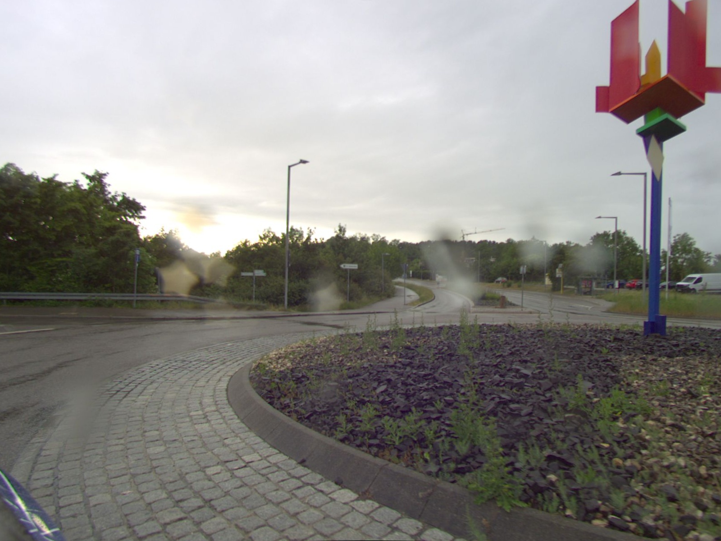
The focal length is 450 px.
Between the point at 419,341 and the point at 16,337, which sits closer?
the point at 419,341

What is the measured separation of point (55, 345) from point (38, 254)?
15.0 m

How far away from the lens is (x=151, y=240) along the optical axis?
111ft

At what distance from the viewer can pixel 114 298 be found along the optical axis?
2321 centimetres

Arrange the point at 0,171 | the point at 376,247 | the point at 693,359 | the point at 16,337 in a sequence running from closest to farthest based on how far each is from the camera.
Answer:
the point at 693,359 < the point at 16,337 < the point at 0,171 < the point at 376,247

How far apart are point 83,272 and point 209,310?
6506 mm

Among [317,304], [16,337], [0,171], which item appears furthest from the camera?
[317,304]

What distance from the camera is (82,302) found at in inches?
906

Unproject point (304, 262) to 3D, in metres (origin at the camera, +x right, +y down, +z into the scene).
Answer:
(-4.38, -0.65, 35.52)

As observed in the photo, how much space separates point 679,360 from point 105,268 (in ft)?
82.1

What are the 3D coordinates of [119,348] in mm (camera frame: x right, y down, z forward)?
(-5933, 1862, 11184)

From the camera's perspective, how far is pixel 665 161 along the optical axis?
842 centimetres

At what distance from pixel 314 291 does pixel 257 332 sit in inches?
714

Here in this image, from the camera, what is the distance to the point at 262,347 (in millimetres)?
11806

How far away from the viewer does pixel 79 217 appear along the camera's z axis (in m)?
24.6

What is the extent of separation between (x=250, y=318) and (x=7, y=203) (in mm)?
13226

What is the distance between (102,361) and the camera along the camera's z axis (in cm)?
898

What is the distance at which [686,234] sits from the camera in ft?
183

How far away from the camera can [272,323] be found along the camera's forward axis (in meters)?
19.4

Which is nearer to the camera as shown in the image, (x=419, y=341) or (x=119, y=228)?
(x=419, y=341)

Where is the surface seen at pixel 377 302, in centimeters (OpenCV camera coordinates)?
(161, 289, 4210)

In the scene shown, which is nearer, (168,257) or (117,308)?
(117,308)

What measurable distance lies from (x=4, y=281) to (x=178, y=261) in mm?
10866
